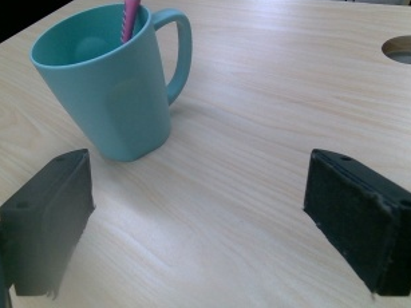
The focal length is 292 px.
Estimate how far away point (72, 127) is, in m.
0.293
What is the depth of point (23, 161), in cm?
27.6
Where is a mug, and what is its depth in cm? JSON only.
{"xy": [111, 87], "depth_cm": 18.5}
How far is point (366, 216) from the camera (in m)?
0.071
